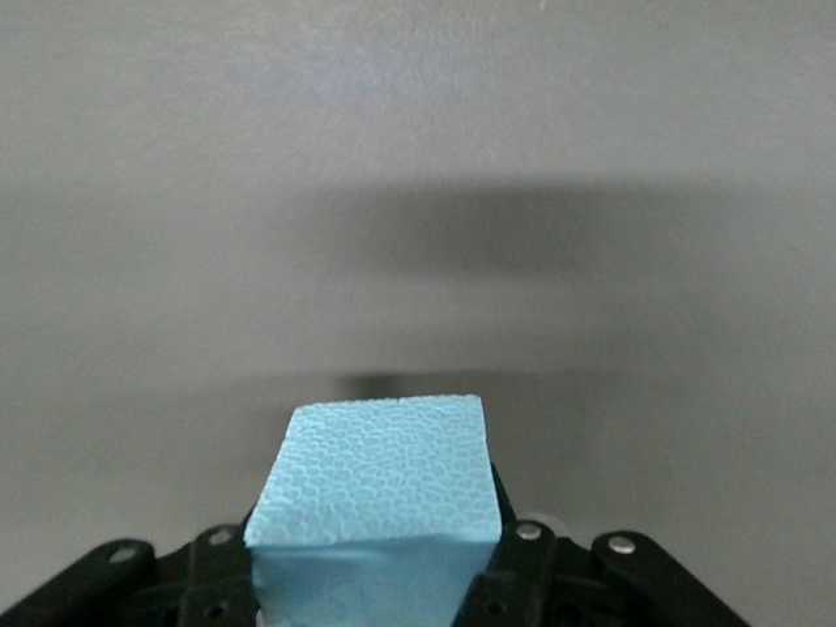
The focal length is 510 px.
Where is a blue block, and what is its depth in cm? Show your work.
Pixel: (372, 528)
Edge pixels: (254, 511), (498, 511)
Size in the image = 498 - 254 = 244 px
True size: about 5.7 cm
Distance from the camera = focal length * true size / size in the image = 510 * 5.7 / 244 = 11.9 cm
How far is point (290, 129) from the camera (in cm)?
16.6
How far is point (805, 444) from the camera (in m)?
0.205
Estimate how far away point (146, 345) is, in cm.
19.4
